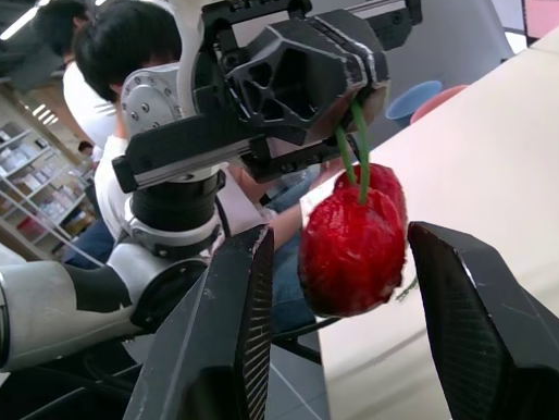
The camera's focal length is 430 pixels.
Tell me which of the spot at pixel <81, 278> and the spot at pixel <344, 49> is more distant from the lens.
spot at pixel <81, 278>

Give the 3D distance separating the spot at pixel <127, 233> and the spot at pixel <356, 84>. (in cm)
28.1

How far back from the lens is the spot at pixel <356, 286>? (in cm)
8.7

Depth comparison between the spot at pixel <127, 233> and the spot at pixel <356, 84>: which is farther?
spot at pixel <127, 233>

